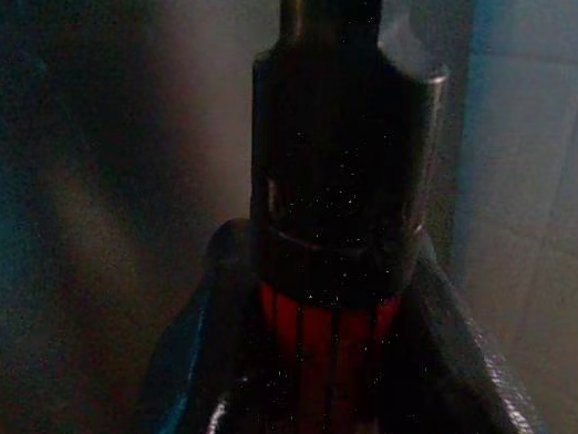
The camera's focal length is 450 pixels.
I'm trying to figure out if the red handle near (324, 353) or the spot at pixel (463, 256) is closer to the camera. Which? red handle near (324, 353)
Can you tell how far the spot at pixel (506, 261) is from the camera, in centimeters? 65.8
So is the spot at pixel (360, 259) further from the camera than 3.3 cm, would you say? yes
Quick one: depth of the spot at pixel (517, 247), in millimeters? 636
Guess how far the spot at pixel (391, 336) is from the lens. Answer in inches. 2.7
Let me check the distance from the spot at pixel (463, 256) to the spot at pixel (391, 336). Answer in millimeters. 698
